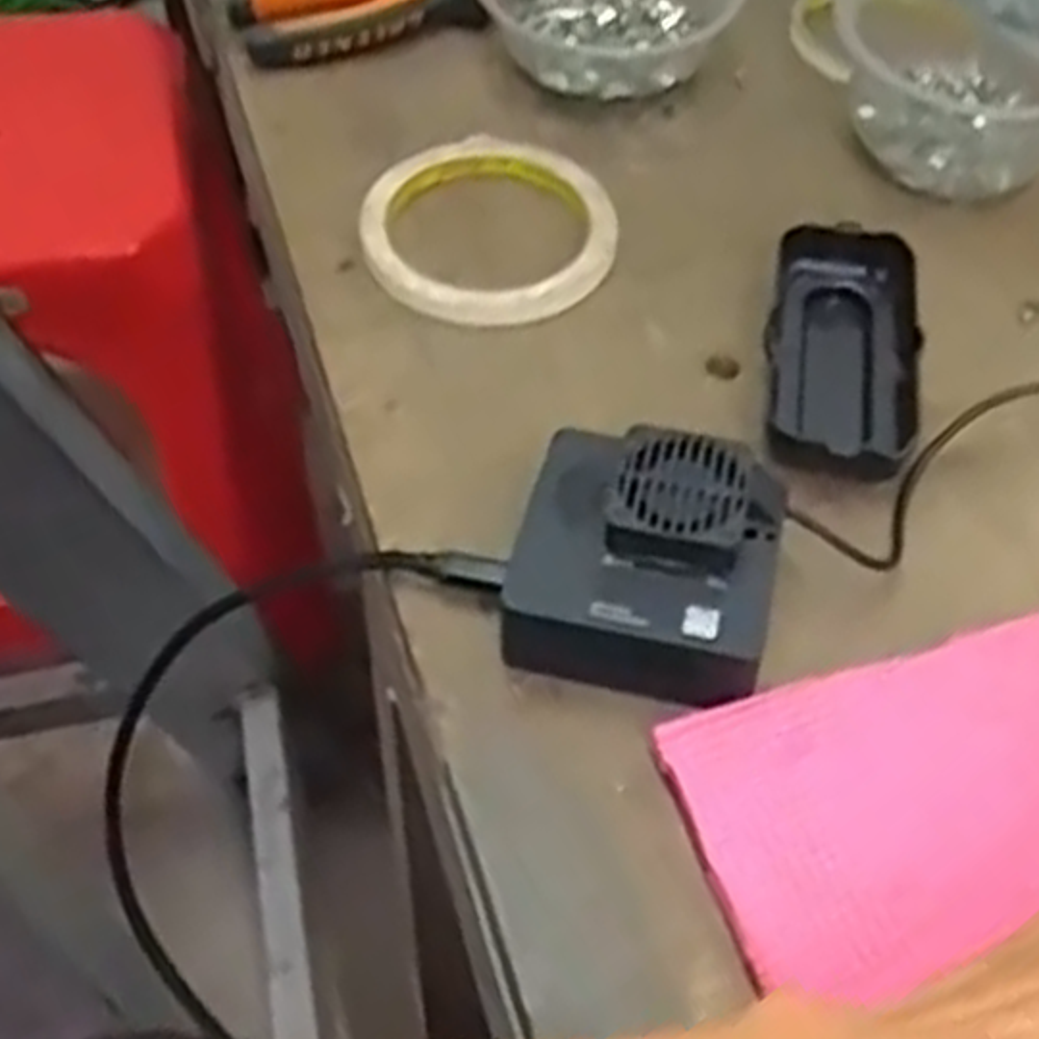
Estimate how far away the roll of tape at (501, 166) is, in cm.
55.9
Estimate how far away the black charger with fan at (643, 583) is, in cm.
43.2
